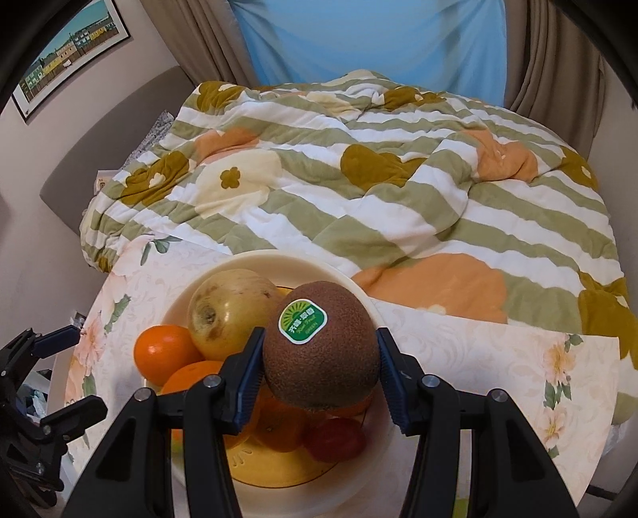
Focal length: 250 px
What is the depth value of the kiwi seen at (321, 346)?
=> 0.089 m.
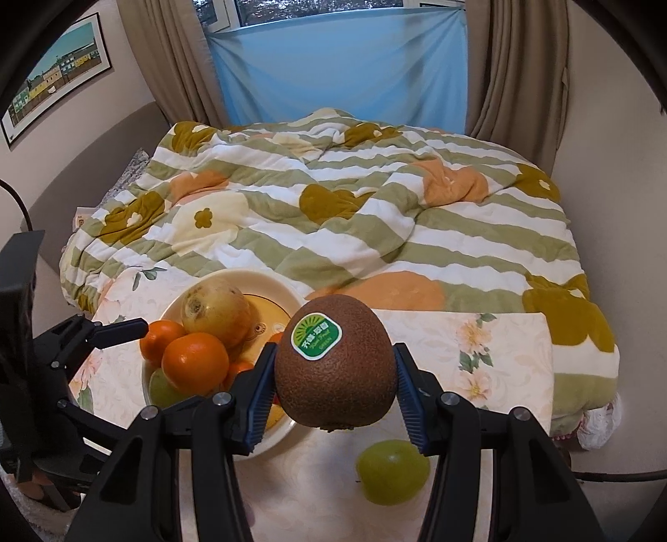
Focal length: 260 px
What is the depth value of the blue cloth seen at (342, 70)?
=> 0.930 m.
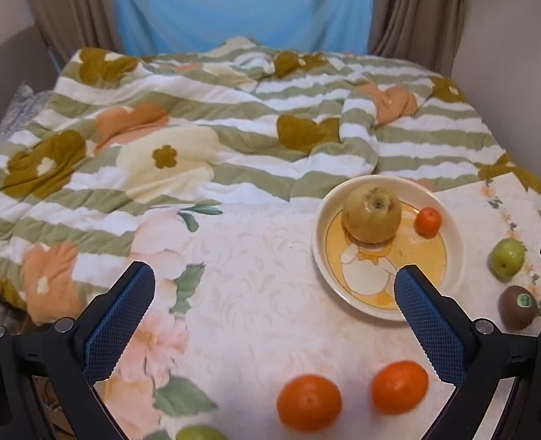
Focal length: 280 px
What is the depth value of point (352, 280)?
=> 0.314 m.
